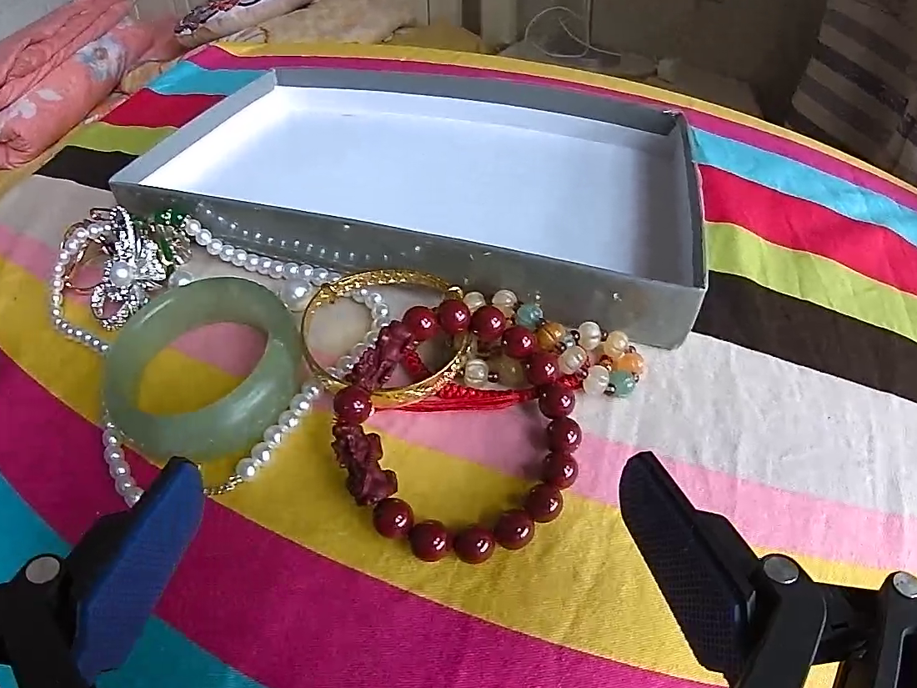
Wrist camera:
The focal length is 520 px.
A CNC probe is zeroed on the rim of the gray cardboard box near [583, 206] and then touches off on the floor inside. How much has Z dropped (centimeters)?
2.9 centimetres
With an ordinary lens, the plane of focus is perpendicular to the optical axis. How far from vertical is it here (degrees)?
49°
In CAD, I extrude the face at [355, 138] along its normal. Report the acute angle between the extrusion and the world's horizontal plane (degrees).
90°
